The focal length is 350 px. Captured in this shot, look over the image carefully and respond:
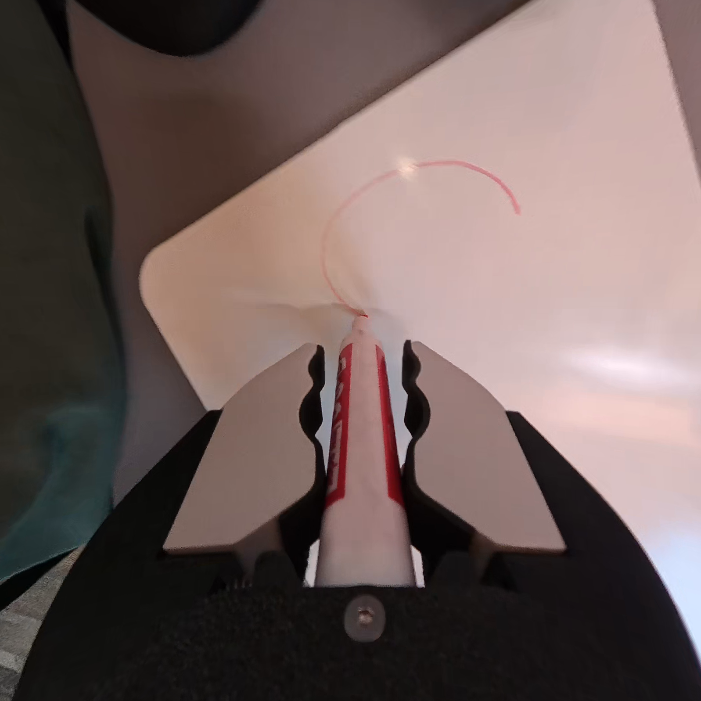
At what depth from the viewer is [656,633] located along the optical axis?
0.047 m

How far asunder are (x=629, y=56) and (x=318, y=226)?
125 millimetres

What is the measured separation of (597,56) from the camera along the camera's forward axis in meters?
0.126

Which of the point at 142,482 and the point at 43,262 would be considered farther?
the point at 43,262

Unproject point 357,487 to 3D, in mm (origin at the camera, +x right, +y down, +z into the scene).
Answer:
(2, 28, 70)

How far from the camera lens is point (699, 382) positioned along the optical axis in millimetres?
138

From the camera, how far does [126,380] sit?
19.8 cm

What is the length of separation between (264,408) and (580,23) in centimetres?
16.6

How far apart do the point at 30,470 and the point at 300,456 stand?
17.0 cm

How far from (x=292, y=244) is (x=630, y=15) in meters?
0.143

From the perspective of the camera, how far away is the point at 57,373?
16.6 cm

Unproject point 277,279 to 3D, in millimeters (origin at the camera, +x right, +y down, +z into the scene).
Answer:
(-33, -32, 167)

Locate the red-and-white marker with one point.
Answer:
[363,441]

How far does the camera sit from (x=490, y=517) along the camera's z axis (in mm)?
64

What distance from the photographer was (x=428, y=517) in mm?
67

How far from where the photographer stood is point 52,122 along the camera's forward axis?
0.520 feet

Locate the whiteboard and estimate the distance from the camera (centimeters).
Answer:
(582, 222), 13.7 centimeters

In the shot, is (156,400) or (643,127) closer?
(643,127)

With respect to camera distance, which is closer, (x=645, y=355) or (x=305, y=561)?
(x=645, y=355)
